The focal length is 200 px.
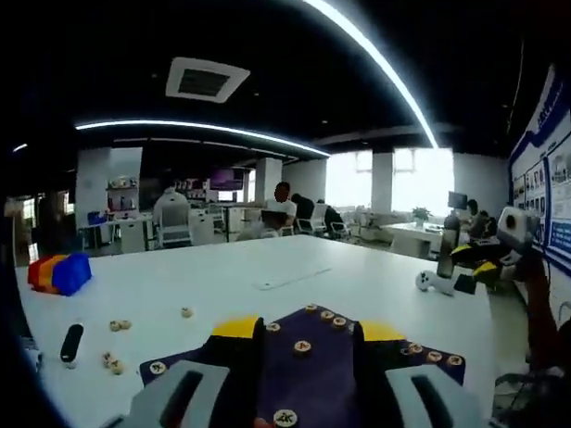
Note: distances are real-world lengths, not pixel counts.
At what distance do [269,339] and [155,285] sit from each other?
0.389 meters

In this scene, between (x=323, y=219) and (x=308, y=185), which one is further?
(x=308, y=185)

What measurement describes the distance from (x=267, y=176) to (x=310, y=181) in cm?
142.0

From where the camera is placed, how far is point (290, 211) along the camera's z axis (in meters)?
2.636

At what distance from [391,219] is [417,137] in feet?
7.256

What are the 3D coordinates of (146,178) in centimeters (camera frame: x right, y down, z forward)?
(-383.3, -107.7, 435.7)

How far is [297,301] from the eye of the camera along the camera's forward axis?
43.9 centimetres

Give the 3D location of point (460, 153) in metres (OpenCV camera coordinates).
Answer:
(3.953, -1.565, 3.011)

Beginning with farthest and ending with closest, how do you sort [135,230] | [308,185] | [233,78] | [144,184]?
[308,185] → [144,184] → [135,230] → [233,78]

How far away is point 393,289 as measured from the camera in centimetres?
48.0

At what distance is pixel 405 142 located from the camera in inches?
156.94

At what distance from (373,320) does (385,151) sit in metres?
5.217

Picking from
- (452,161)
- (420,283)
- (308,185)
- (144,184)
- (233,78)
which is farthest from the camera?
(308,185)

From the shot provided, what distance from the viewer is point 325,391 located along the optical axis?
6.71 inches

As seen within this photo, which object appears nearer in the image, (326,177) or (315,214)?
(315,214)

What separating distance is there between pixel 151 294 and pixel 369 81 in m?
3.109

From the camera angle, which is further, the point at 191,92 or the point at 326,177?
the point at 326,177

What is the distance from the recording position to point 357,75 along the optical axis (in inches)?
80.21

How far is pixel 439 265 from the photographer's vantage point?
54.5 cm

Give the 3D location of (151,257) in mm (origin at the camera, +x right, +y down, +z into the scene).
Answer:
(-602, 172, 708)

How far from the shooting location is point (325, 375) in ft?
0.660

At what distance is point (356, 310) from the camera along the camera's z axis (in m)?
0.384

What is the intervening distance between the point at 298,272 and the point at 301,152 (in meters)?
5.896
